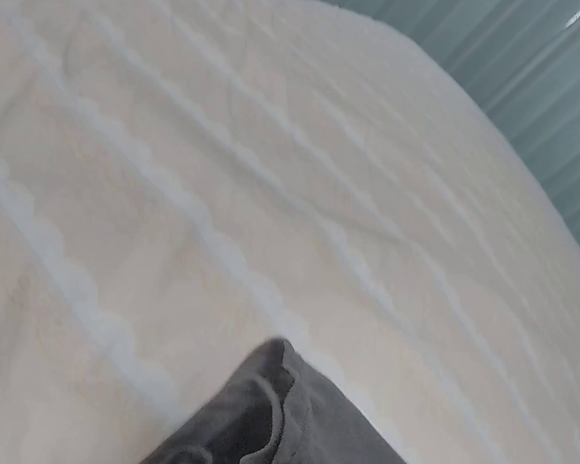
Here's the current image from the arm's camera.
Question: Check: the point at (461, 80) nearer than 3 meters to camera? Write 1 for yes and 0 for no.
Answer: 1

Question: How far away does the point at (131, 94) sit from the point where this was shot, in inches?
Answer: 8.9 inches.

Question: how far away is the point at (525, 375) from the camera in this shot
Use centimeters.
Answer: 29.2 centimeters.

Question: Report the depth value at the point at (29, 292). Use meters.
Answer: 0.117 meters.

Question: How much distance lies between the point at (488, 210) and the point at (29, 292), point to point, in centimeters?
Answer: 54.5 centimeters.

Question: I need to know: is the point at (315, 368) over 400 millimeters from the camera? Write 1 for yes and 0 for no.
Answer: 0

